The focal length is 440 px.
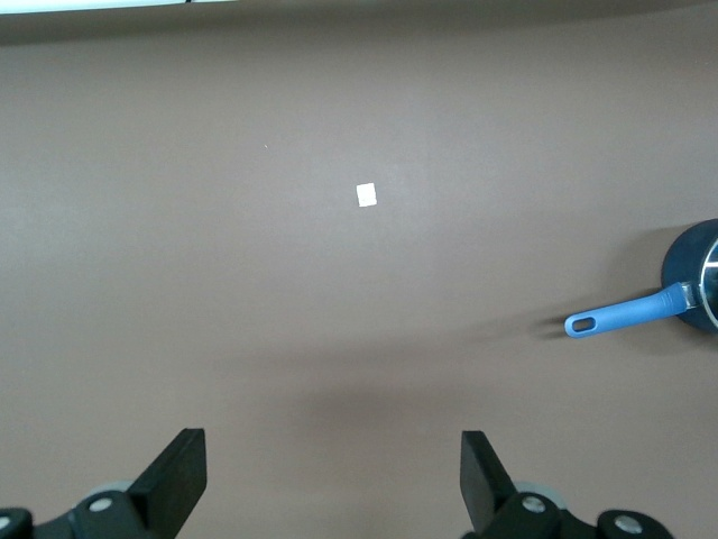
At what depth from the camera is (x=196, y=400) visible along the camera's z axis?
64.7 cm

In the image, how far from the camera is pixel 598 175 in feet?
1.969

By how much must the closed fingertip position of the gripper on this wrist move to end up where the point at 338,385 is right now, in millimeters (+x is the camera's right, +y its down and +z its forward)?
(-25, 100, 470)

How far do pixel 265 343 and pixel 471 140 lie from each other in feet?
1.353

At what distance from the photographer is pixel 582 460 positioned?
62.2cm

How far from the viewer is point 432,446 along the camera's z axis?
0.632m

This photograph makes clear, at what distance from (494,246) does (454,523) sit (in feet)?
1.349

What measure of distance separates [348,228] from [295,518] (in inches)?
17.34

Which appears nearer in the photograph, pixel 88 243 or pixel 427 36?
pixel 427 36

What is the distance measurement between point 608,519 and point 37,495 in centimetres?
84.9

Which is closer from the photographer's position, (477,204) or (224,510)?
(477,204)

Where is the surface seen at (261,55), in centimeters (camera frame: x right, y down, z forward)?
(-14.3, -31.1, 61.4)

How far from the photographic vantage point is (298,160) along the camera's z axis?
0.619 m

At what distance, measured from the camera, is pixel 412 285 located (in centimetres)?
62.1

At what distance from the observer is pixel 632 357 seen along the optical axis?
2.005 ft

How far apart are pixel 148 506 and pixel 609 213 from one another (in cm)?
64.9

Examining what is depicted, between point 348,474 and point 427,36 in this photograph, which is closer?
point 427,36

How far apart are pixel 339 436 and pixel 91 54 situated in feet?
2.174

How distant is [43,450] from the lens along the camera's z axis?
2.177 ft

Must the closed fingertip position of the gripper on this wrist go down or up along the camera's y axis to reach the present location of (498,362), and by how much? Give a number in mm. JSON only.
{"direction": "down", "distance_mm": 63}

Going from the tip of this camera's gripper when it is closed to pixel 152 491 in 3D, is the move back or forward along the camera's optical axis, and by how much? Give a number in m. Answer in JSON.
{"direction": "back", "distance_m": 0.050}

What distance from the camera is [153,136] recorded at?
62.7 cm

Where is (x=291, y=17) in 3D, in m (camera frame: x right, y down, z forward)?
(-0.101, -0.363, 0.609)

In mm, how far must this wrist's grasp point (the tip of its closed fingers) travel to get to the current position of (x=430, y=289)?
470

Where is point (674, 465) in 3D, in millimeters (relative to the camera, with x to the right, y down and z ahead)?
(446, 273, 616)
